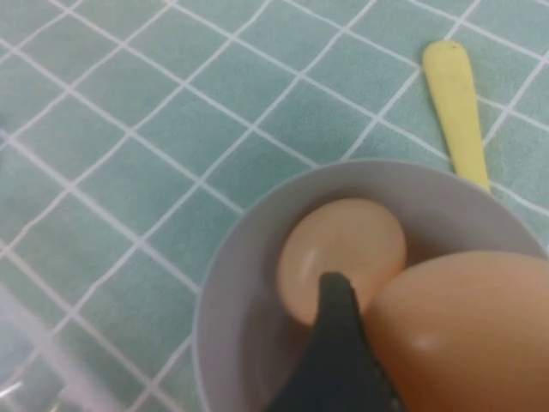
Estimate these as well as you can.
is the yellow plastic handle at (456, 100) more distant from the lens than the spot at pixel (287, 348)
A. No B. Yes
B
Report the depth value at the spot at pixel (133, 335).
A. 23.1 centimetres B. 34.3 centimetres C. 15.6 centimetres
A
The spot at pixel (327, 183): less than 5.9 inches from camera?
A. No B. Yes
A
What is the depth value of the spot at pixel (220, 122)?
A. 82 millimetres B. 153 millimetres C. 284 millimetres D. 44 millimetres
C
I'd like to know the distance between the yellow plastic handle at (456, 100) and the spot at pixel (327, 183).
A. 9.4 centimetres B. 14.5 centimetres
A
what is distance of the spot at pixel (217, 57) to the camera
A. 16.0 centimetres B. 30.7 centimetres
B
